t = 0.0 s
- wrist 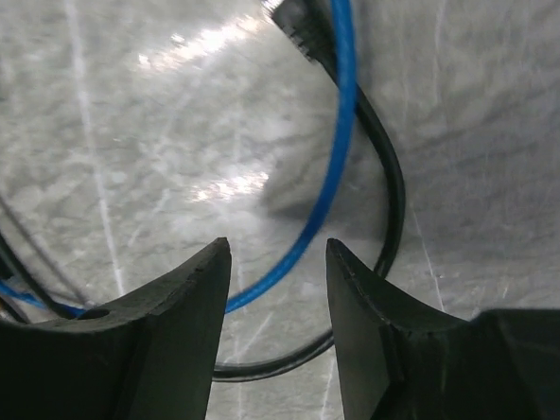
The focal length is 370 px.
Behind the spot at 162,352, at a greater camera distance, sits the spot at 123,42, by 74 mm.
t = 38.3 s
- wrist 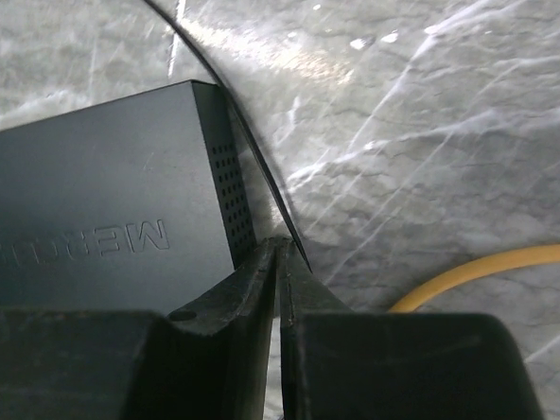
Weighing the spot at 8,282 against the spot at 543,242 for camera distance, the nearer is the spot at 543,242.
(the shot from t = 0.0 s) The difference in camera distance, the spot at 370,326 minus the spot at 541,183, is -60 mm.
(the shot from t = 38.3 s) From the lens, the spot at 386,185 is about 136 mm away.
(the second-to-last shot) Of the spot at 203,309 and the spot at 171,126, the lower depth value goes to the spot at 203,309.
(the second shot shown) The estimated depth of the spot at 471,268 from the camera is 131 mm.
